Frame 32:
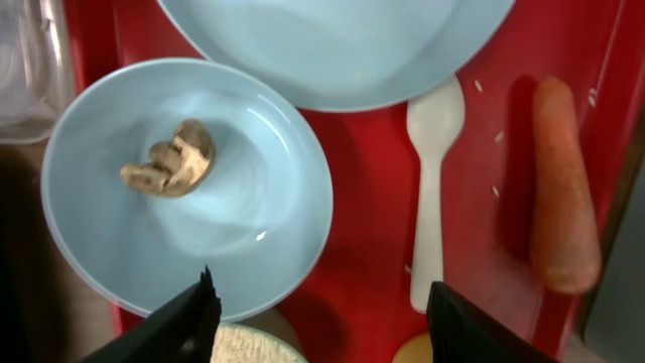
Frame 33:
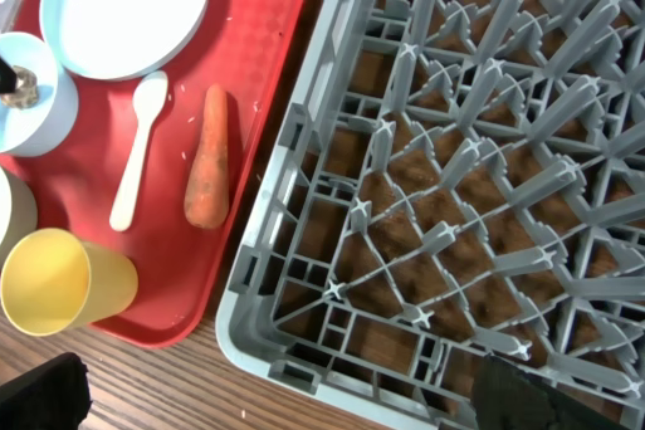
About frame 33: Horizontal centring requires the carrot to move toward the right.
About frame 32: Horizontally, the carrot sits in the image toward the right.
